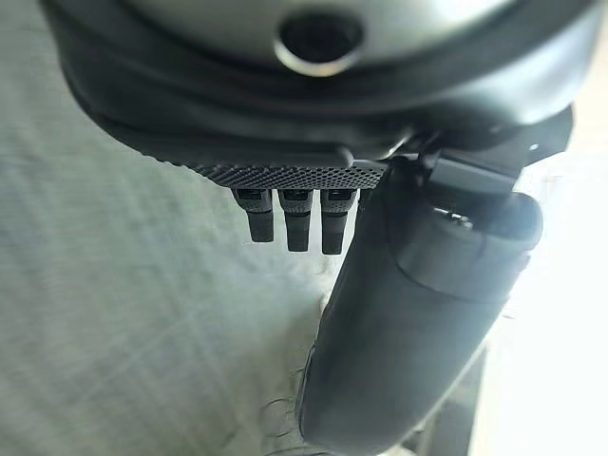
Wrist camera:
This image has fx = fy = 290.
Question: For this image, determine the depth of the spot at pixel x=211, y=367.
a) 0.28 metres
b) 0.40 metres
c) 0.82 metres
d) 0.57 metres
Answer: c

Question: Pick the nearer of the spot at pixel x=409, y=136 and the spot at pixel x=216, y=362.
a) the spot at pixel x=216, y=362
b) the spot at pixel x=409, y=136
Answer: b

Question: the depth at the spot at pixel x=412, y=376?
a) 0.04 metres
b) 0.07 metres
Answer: b

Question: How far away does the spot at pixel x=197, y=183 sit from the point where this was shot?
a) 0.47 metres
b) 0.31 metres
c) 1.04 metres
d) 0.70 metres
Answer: d

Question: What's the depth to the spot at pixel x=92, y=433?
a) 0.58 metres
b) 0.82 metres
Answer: a

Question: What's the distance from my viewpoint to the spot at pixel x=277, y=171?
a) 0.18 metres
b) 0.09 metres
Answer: b

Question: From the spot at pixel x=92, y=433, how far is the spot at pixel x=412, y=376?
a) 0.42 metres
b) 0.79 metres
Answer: b

